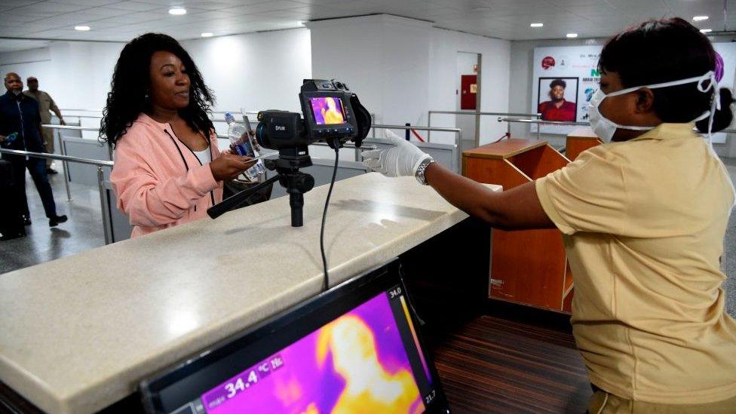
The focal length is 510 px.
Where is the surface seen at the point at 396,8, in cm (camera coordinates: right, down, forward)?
(35, -242, 626)

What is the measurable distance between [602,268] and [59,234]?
4998 millimetres

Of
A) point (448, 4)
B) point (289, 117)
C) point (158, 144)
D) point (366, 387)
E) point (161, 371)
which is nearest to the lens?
point (161, 371)

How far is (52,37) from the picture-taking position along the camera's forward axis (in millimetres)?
9242

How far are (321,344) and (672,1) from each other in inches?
264

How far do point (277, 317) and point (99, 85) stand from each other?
1199cm

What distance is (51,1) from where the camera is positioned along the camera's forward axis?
5.45 m

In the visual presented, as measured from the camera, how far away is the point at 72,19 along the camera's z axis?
6902 millimetres

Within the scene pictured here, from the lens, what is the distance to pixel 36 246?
4328mm

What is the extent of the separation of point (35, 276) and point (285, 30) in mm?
8507

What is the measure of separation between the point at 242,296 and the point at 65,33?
9917mm

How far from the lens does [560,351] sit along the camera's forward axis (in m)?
1.36

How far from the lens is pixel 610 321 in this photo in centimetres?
87

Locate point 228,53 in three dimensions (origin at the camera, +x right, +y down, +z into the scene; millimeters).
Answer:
(-2634, -2913, 9703)

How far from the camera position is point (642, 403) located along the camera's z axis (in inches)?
32.6

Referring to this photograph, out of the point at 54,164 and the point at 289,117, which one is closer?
the point at 289,117

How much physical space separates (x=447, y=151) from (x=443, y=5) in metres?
2.55

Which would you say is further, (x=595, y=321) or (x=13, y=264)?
(x=13, y=264)

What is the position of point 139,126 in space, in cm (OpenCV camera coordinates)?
(-62, -22, 140)

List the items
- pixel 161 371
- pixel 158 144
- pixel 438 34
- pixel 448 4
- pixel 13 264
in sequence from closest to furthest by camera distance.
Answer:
pixel 161 371
pixel 158 144
pixel 13 264
pixel 448 4
pixel 438 34

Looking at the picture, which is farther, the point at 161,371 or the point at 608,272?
the point at 608,272

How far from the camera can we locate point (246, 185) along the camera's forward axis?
1.65 metres

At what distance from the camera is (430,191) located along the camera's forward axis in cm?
140
